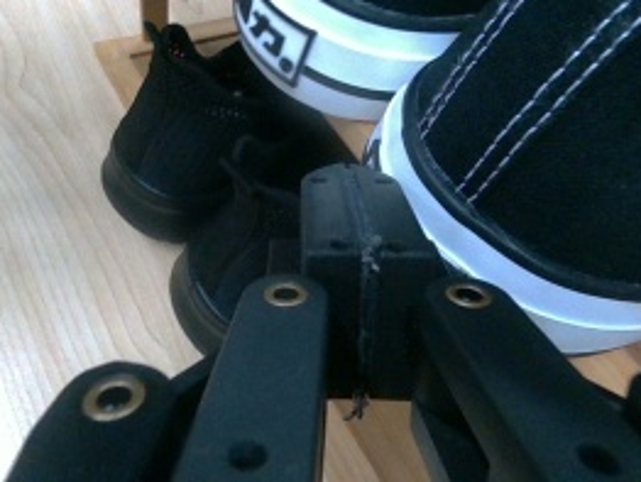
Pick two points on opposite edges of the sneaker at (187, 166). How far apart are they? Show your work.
Real size ≈ 11.0 cm
Edge pixels: (165, 238), (225, 49)
Size in pixels = √((225 - 165)² + (238 - 49)²) = 198 px
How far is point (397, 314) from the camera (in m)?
0.08
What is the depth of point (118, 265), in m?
0.31
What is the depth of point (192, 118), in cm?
26.0
